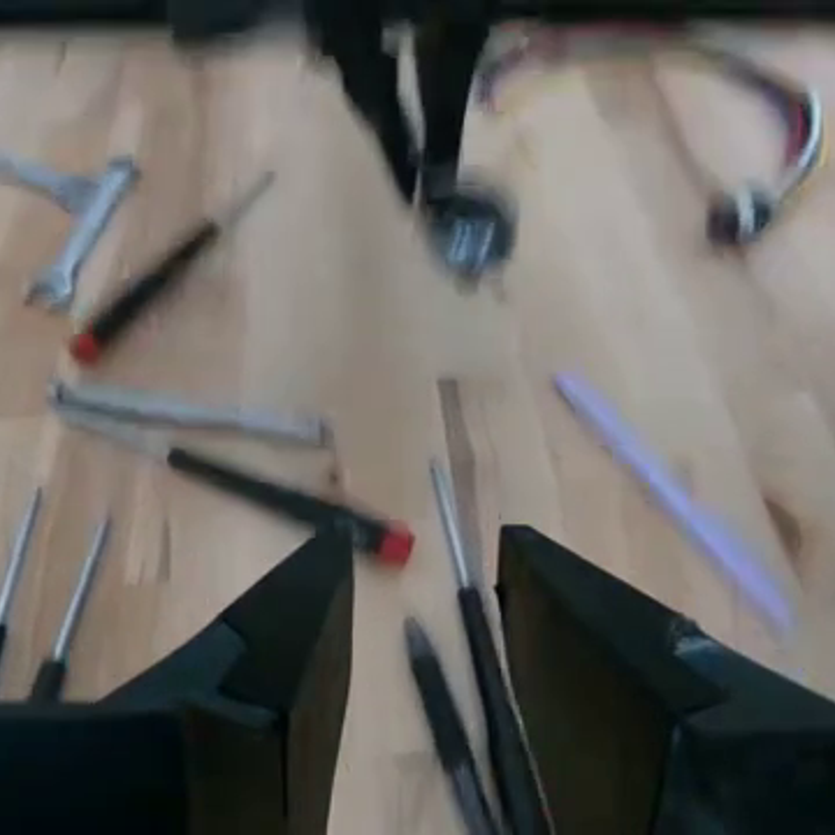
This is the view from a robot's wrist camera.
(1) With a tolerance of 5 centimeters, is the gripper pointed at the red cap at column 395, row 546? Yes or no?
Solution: No
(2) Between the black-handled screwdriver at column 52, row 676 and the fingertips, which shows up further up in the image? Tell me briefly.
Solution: In the image, the fingertips appear further up.
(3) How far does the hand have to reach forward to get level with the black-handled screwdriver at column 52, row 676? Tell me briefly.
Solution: Around 11.8 centimeters forward.
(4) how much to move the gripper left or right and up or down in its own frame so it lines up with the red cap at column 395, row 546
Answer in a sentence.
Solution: To center the red cap at column 395, row 546 on the tool axis, the gripper moves 0.4 centimeters right and 9.0 centimeters down.
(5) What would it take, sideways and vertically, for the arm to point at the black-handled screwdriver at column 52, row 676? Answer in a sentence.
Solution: Move 11.7 centimeters left and 12.0 centimeters down to align with the black-handled screwdriver at column 52, row 676.
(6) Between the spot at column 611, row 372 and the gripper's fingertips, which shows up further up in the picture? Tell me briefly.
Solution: The spot at column 611, row 372 is further up in the picture.
